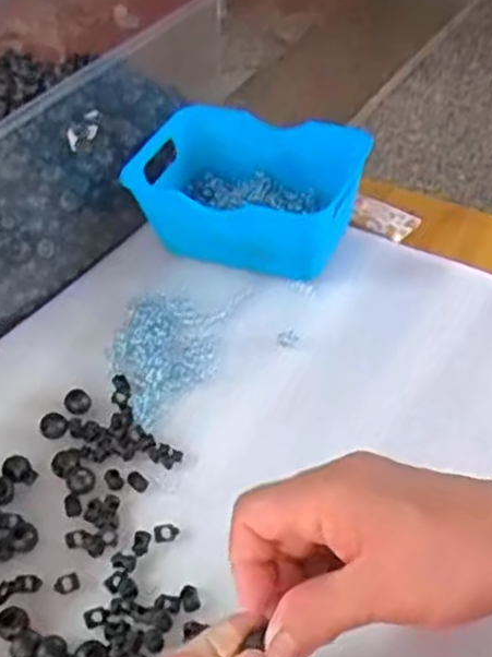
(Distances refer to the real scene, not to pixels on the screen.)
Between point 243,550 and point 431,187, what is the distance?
1251mm

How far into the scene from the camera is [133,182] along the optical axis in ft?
1.767

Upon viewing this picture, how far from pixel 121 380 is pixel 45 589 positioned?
140 mm

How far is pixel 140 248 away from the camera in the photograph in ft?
1.951

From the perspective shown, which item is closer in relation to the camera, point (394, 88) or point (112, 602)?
point (112, 602)

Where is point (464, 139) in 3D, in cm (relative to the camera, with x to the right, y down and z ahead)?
(43.3, -37.4, 155.9)

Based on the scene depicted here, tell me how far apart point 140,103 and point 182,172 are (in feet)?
0.237

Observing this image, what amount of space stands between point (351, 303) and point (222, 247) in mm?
98

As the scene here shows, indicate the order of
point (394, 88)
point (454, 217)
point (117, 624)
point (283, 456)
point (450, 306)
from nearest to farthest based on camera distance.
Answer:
point (117, 624) → point (283, 456) → point (450, 306) → point (454, 217) → point (394, 88)

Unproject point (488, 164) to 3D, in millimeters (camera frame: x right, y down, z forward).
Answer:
(462, -313, 1496)

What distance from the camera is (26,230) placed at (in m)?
0.525

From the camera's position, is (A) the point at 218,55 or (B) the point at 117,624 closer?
(B) the point at 117,624

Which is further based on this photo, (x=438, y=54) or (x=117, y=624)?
(x=438, y=54)

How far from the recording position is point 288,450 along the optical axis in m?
0.448

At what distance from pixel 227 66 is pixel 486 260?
147.9 centimetres

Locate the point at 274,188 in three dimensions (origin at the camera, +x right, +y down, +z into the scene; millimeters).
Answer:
(21, -103, 582)

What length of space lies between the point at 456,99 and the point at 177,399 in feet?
4.643

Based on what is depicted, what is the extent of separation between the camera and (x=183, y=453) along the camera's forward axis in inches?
17.59

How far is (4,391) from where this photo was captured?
0.499 meters

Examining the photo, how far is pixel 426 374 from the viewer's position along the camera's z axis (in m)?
0.468

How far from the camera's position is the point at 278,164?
1.885ft

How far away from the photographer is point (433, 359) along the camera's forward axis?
47.8 cm

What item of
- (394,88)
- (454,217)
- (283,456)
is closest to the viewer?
(283,456)
